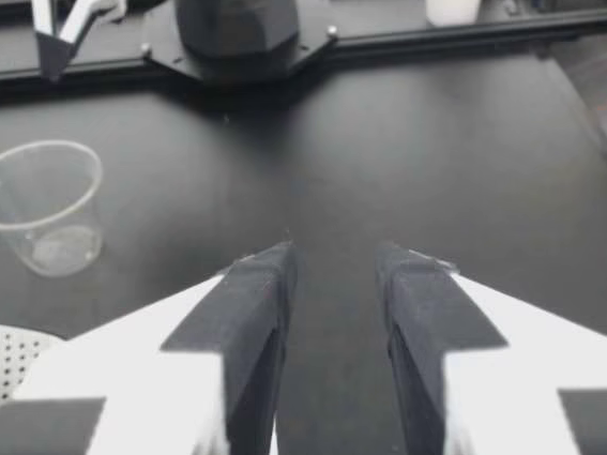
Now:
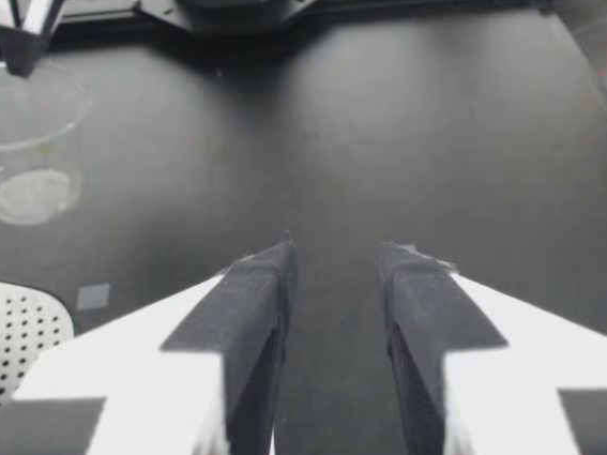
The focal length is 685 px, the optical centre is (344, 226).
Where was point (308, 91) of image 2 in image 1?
[314, 135]
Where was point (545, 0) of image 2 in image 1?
[543, 46]
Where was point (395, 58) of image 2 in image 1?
[398, 102]
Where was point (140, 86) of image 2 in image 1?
[151, 132]
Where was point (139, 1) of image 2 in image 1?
[150, 50]
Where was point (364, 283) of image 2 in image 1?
[372, 322]
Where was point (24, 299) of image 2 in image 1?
[36, 343]
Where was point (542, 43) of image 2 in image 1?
[539, 86]
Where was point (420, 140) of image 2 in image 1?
[423, 182]
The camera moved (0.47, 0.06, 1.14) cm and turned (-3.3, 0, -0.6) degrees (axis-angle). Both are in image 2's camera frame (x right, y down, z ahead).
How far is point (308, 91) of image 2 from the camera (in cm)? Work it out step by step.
Same point in image 1: (314, 135)
Lens distortion: small
Corrected for the turn = (314, 135) rotated by (3.3, 0, 0.6) degrees = (315, 94)
Disparity in x = 315 - 308 = 7 px, too small to triangulate
Estimated depth ≈ 58.5 cm
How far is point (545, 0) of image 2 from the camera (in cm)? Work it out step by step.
Same point in image 1: (543, 46)
Lens distortion: small
Corrected for the turn = (543, 46) rotated by (3.3, 0, 0.6) degrees = (548, 5)
Disparity in y = 5 - 0 = 5 px, too small to triangulate
Estimated depth ≈ 68.9 cm
